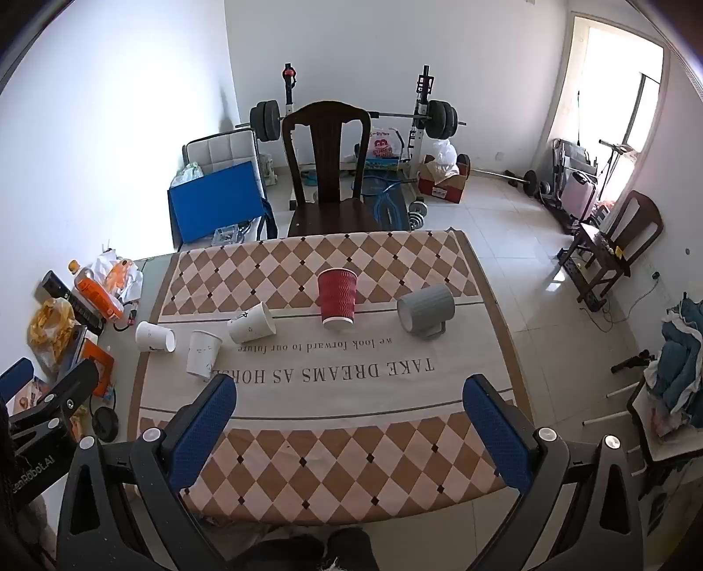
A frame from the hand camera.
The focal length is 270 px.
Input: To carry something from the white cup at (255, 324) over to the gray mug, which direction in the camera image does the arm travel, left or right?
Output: Right.
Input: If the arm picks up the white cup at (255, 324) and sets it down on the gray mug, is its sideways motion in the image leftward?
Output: No.
